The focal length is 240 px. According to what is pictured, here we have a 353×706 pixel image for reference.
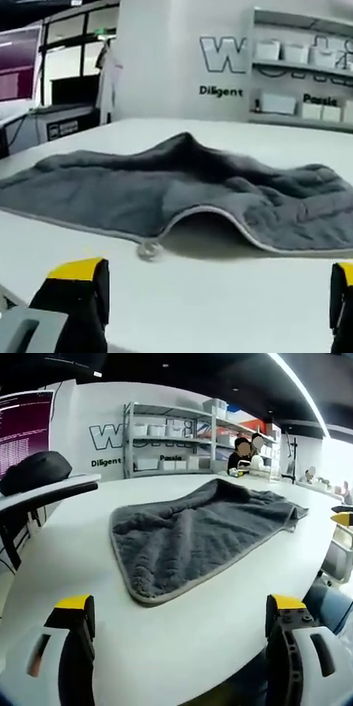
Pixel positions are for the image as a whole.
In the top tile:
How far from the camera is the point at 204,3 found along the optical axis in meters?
2.418

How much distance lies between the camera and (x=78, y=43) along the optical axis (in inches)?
138.04

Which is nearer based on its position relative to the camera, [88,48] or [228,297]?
[228,297]

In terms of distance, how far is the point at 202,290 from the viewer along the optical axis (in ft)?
0.618

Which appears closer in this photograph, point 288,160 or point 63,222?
point 63,222

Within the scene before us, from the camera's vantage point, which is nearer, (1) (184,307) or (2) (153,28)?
(1) (184,307)

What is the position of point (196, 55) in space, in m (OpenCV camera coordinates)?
(0.206, -1.509, 2.678)

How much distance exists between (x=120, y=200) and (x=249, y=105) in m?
2.291

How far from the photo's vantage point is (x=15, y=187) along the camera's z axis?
0.357 m

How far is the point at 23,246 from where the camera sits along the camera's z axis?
0.754 feet

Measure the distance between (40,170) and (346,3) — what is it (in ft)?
11.855

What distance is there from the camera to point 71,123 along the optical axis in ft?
7.997

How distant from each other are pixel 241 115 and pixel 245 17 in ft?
4.242

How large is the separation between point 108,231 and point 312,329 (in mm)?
230

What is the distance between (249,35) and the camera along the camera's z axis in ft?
6.239

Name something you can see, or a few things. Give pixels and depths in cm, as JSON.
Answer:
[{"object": "white table", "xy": [290, 291], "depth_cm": 17.3}]

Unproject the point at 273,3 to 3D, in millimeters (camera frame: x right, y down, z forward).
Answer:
(1130, -2163, 2195)

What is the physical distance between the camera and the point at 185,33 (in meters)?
2.603
